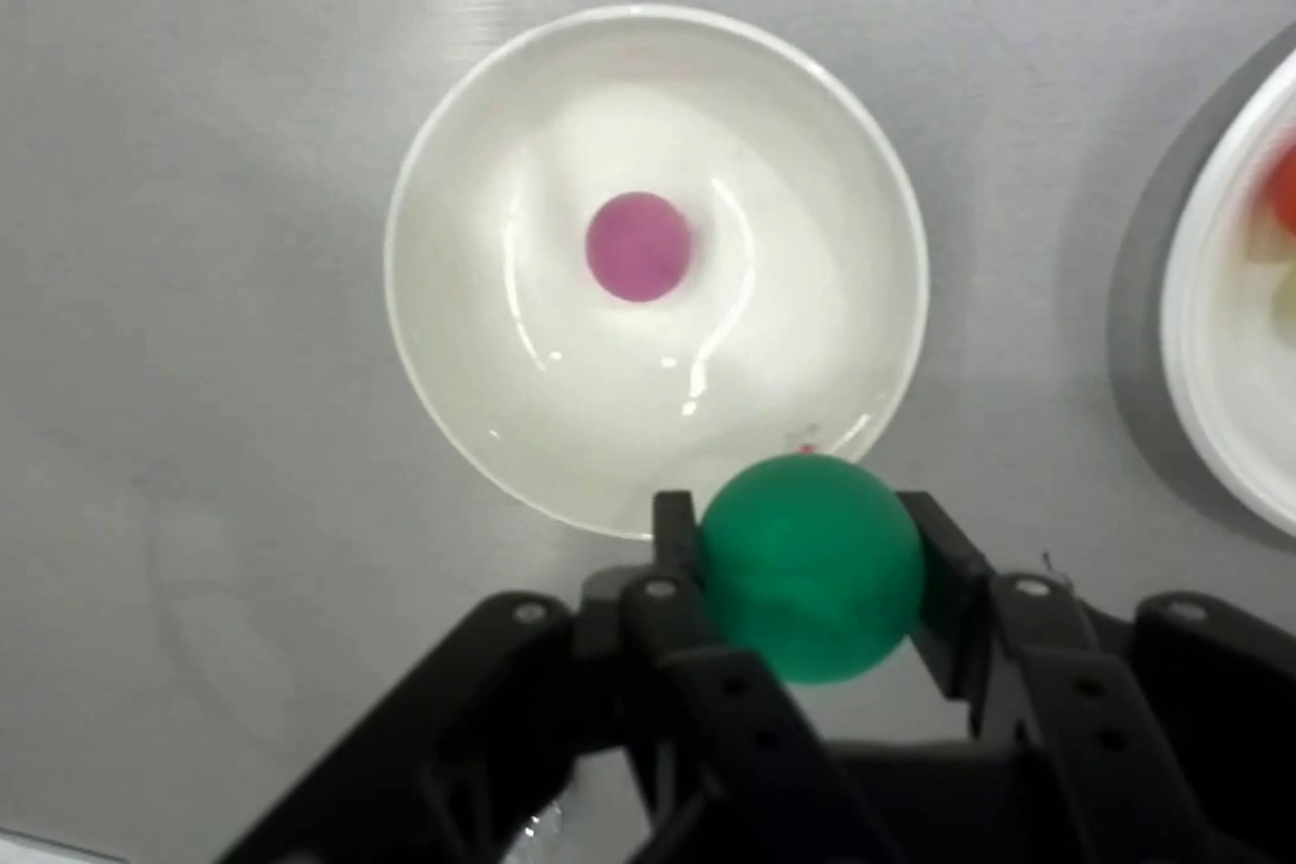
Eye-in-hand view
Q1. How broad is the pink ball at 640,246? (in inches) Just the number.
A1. 1.5

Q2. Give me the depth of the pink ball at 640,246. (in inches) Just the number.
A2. 12.4

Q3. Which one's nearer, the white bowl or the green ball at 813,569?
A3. green ball

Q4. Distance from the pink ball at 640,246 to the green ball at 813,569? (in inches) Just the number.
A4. 7.7

